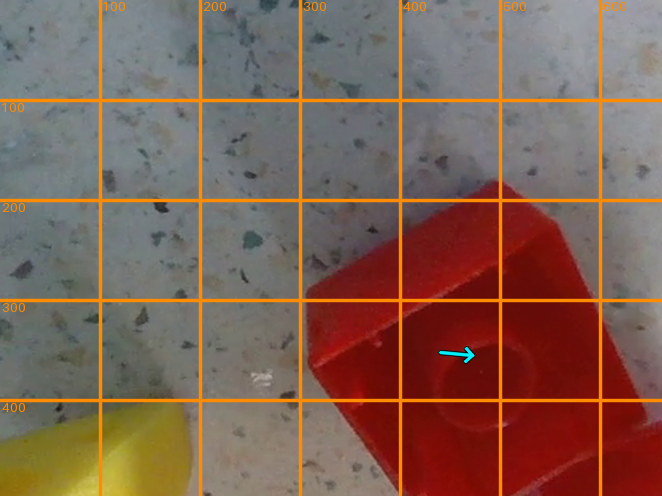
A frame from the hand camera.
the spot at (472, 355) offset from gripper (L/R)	right: 0.2 in
